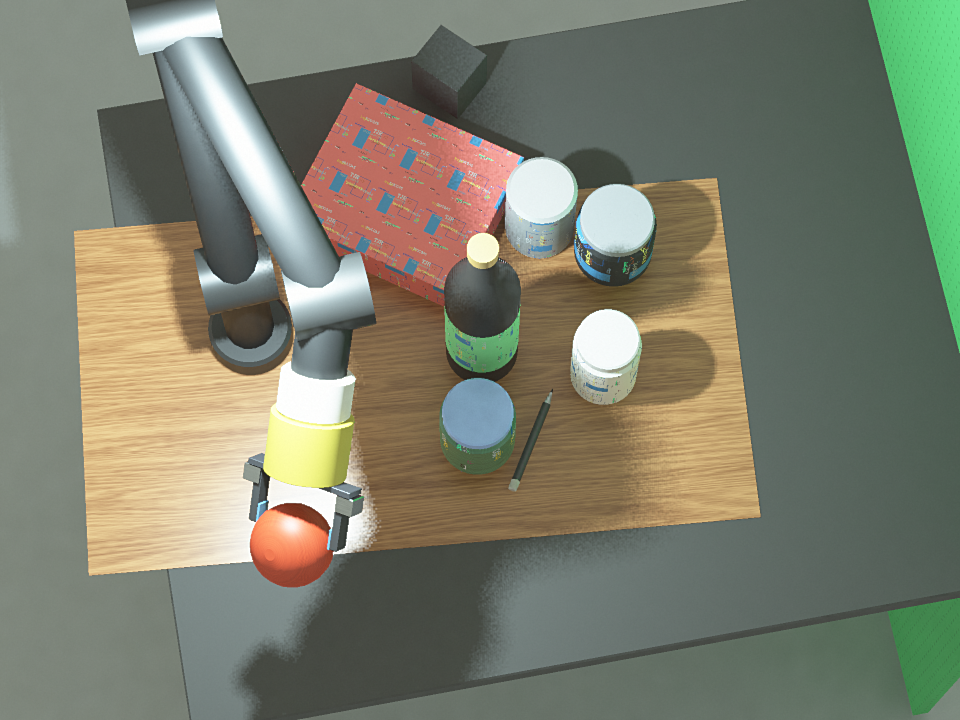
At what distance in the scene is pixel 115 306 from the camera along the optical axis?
8.956 ft

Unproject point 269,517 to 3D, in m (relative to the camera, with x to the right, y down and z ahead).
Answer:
(-0.192, 0.144, 2.347)

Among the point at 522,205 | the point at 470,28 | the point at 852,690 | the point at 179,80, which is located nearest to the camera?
the point at 179,80

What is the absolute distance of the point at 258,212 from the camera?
224.1 cm

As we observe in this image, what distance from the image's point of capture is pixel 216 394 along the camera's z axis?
2699 millimetres

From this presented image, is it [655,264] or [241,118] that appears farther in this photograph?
[655,264]

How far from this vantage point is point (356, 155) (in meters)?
2.728

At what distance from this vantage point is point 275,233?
224.7 centimetres

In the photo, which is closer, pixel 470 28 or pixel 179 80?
pixel 179 80

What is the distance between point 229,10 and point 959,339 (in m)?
1.320

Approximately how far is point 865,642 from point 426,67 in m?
1.046

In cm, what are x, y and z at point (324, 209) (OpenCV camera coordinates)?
(-16.4, -15.9, 270.9)

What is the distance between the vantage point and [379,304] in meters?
2.731

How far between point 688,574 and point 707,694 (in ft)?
2.262

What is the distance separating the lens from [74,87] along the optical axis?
11.679 feet

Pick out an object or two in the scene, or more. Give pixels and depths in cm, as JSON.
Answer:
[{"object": "box", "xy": [449, 71], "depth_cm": 273.9}]

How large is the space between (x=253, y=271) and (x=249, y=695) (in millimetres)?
435

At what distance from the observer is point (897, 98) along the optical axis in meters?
2.793
